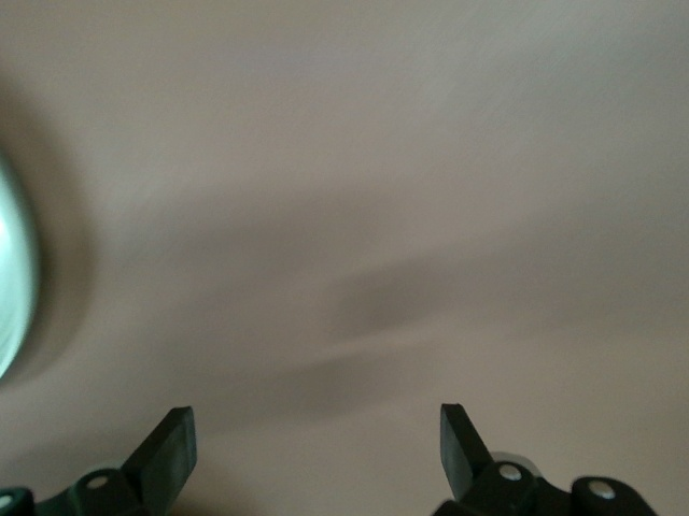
- Let me know the depth of point (557, 251). I need it in cm. Just the number.
= 20.9
- So is point (286, 200) further from the camera than 30cm, would you say? (Y/N)
= N.
- What's the distance to point (202, 251) from the camera position? I need it in cm. Just the number.
= 21.6
- Along the viewing direction, how far away is point (664, 253)? I need it in cm. Just the number.
= 20.8
- Depth estimate for point (586, 374), please. I need it in cm. Just the number.
= 22.8
